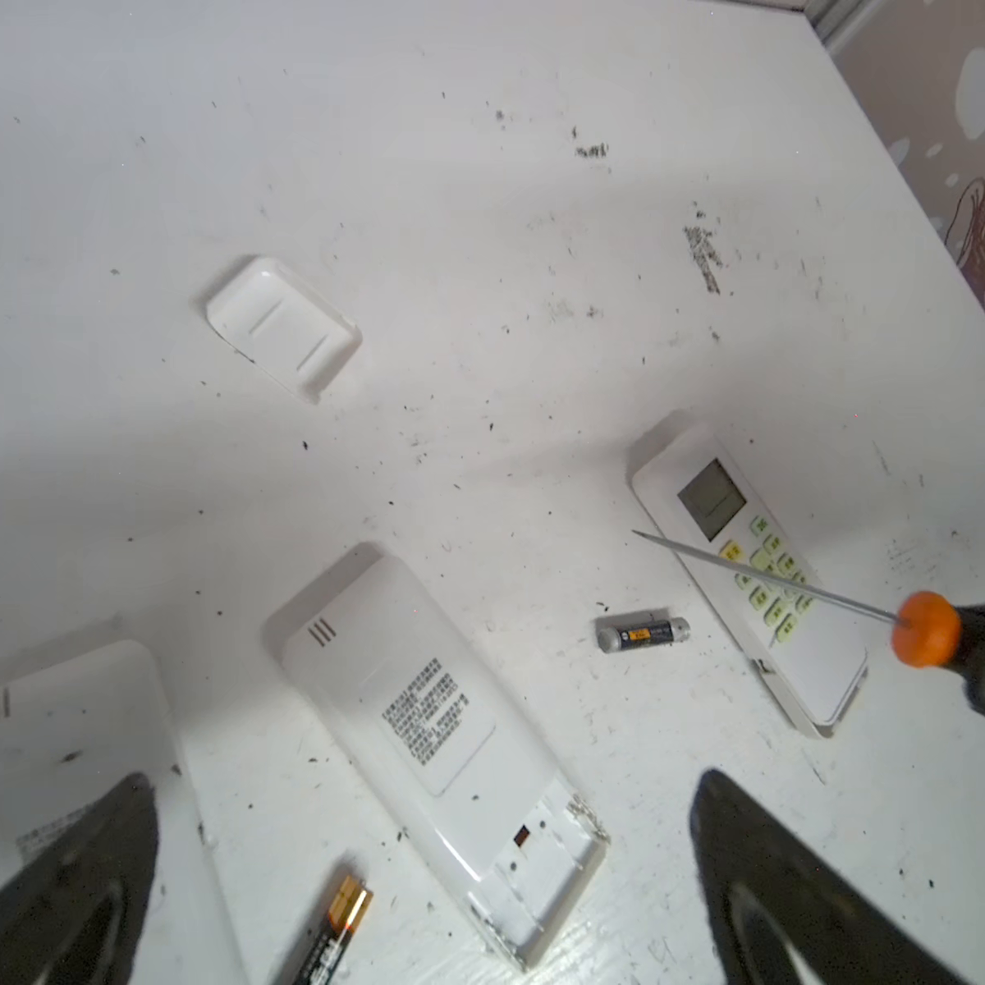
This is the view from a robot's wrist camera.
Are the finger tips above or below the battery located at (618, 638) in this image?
Below.
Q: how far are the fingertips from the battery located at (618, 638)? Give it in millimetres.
Around 156 millimetres.
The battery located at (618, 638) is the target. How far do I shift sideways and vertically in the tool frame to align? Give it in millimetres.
83 millimetres to the right, then 68 millimetres down.
